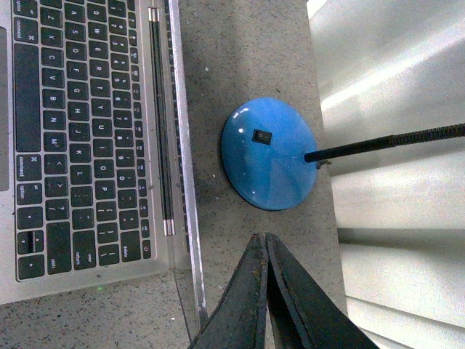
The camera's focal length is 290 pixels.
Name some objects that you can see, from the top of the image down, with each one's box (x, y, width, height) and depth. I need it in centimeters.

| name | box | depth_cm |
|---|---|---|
| silver laptop | [0, 0, 200, 304] | 25.6 |
| blue round object | [222, 97, 95, 113] | 31.9 |
| black rod | [304, 124, 161, 39] | 26.4 |

